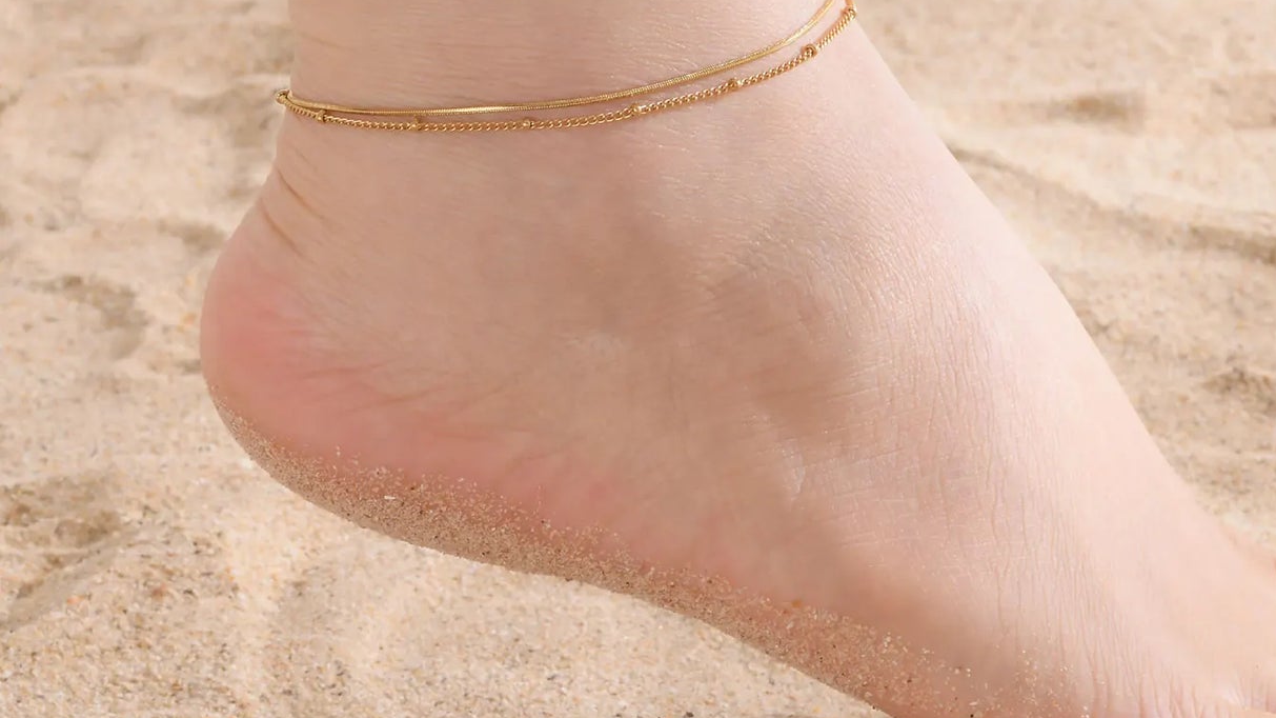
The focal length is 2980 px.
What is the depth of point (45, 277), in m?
0.62
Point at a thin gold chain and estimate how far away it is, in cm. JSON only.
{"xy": [572, 119], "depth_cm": 44.5}
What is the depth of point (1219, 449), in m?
0.57
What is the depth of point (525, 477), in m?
0.46
